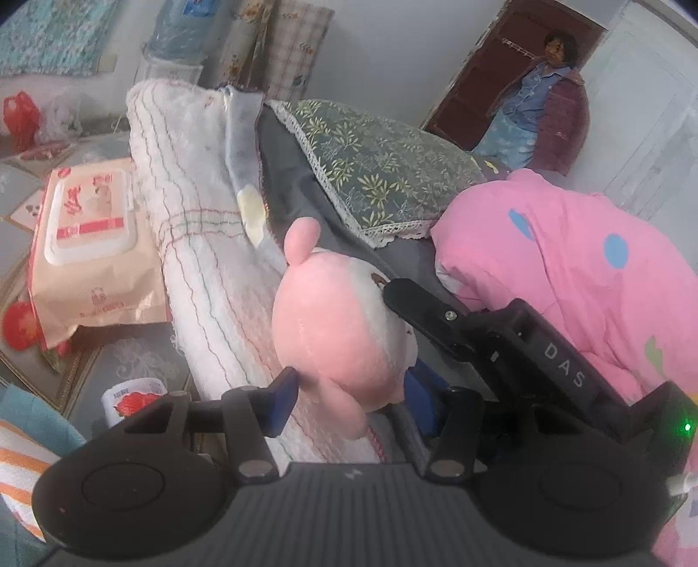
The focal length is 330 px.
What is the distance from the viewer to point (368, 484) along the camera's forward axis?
0.188 feet

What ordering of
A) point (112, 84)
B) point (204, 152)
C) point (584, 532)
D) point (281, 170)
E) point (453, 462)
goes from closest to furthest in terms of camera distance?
point (584, 532) < point (453, 462) < point (204, 152) < point (281, 170) < point (112, 84)

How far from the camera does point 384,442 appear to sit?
7.75 inches

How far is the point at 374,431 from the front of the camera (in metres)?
0.197

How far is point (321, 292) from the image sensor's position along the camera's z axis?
160 mm

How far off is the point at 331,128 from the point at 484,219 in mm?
236

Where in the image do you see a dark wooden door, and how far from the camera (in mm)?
(484, 74), 1868 mm

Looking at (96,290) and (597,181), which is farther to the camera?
(597,181)

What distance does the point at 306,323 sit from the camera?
0.158 m

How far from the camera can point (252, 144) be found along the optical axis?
1.020 ft

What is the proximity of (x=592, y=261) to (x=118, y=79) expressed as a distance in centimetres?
179.5

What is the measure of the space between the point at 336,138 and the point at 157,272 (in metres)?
0.301

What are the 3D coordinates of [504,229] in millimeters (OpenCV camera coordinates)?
(187, -85, 364)

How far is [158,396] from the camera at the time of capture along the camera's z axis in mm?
149

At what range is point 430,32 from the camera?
1.581 metres

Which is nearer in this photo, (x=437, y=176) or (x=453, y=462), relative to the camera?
(x=453, y=462)

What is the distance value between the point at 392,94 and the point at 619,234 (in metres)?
2.053

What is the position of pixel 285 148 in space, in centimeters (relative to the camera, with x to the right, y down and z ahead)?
(-8.5, -19.0, 37.7)
